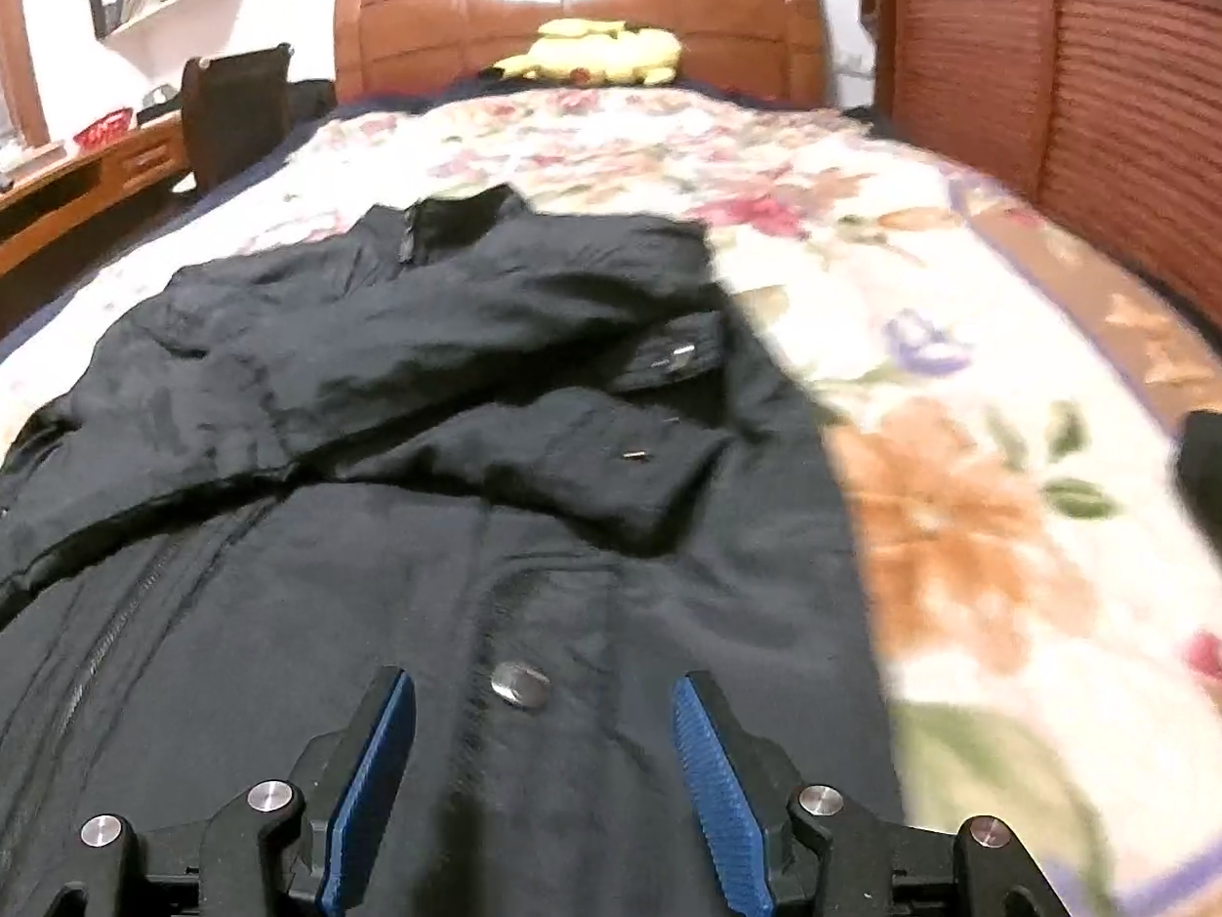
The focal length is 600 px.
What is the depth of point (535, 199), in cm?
58.8
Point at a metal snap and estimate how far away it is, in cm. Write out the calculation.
Location: (520, 684)
Opposite edges: (490, 675), (548, 695)
Size in pixels = sqrt((548 - 490)^2 + (695 - 675)^2) = 61 px
Real size ≈ 1.8 cm
Depth = focal length * real size / size in pixels = 600 * 1.8 / 61 = 17.7 cm
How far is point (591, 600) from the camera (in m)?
0.191
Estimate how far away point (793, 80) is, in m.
1.271
